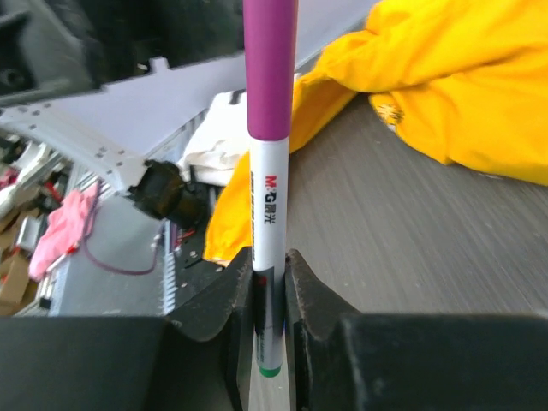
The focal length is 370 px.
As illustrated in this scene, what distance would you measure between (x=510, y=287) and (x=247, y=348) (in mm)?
340

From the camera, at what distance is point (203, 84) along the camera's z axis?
32.60 inches

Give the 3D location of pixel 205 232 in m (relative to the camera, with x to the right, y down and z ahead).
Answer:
(-0.117, 0.047, 0.640)

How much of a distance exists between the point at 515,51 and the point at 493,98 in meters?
0.05

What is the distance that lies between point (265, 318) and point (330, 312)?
0.04 meters

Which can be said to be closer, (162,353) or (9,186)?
(162,353)

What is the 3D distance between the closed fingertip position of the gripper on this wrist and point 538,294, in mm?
308

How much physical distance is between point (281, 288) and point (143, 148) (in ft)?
2.91

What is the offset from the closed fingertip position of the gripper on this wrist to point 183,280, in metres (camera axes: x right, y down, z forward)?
(-0.149, 0.106, 0.471)

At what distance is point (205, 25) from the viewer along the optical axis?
13.8 cm

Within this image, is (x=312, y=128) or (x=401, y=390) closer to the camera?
(x=401, y=390)

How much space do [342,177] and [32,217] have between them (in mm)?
3230

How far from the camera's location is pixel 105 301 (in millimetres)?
726

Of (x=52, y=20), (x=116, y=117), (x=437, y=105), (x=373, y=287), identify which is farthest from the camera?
(x=116, y=117)

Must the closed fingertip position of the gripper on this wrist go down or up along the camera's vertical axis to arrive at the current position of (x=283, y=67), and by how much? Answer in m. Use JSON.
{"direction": "up", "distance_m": 0.050}

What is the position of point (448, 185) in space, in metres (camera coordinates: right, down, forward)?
(0.204, -0.023, 0.432)

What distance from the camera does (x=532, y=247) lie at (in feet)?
1.15

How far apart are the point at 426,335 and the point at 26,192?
2.15m

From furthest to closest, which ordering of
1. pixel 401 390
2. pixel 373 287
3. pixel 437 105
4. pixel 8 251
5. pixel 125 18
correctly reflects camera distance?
pixel 8 251, pixel 437 105, pixel 373 287, pixel 125 18, pixel 401 390

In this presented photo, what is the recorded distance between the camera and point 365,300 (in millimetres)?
424

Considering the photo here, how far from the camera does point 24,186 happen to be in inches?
55.66

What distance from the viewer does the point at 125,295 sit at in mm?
696

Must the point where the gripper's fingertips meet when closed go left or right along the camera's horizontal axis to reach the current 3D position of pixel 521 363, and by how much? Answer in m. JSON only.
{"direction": "right", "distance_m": 0.024}

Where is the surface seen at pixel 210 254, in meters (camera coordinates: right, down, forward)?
(-0.102, 0.079, 0.595)

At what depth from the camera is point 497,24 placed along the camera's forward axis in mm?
407

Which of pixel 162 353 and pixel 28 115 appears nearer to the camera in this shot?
pixel 162 353

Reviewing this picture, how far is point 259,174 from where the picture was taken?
9.8cm
